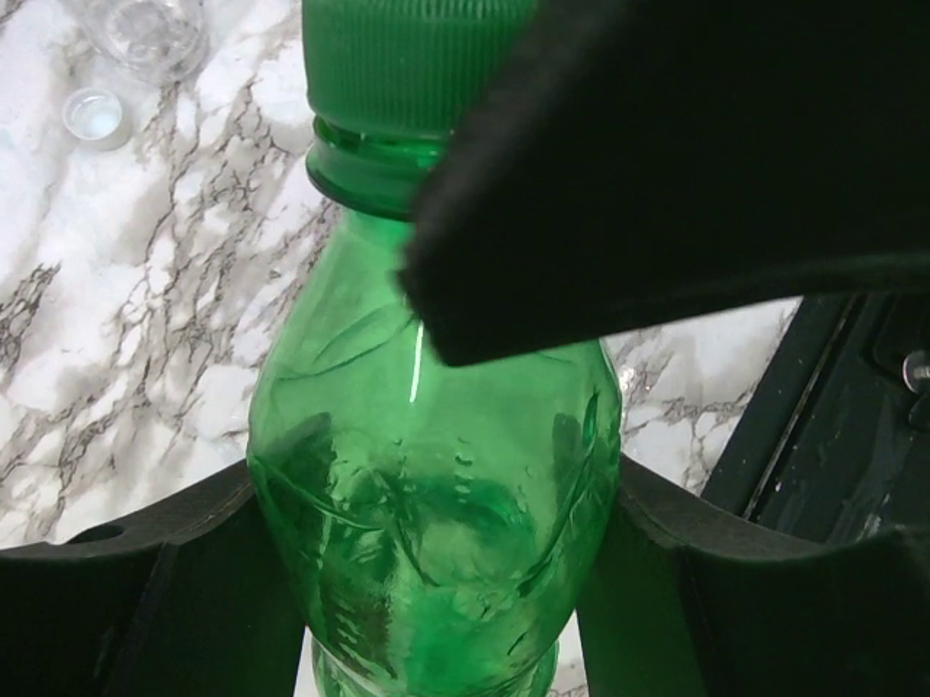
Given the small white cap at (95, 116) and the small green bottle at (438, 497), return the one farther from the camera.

the small white cap

